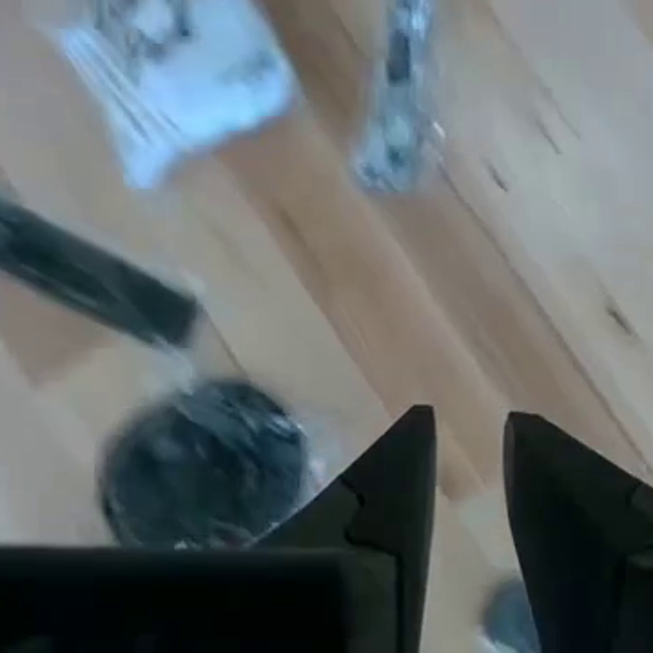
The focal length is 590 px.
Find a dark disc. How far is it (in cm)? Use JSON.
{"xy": [205, 461], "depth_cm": 25.5}
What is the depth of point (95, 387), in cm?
26.7
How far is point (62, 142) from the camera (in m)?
0.26
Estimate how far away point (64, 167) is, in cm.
26.4
